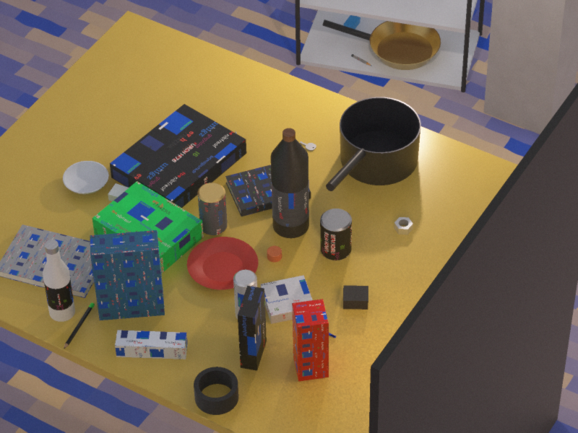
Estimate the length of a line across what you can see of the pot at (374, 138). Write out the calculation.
Physical span ~ 22.9 cm
Endpoints: (371, 184), (378, 97)
Span in pixels = sqrt((378 - 371)**2 + (184 - 97)**2) = 87 px
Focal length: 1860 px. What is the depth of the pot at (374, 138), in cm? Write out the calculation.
Depth = focal length * physical span / span in pixels = 1860 * 22.9 / 87 = 489.6 cm
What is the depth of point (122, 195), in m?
4.49
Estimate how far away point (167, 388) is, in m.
4.16
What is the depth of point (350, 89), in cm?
618.7
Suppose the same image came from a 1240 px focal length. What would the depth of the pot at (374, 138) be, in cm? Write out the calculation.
Depth = focal length * physical span / span in pixels = 1240 * 22.9 / 87 = 326.4 cm
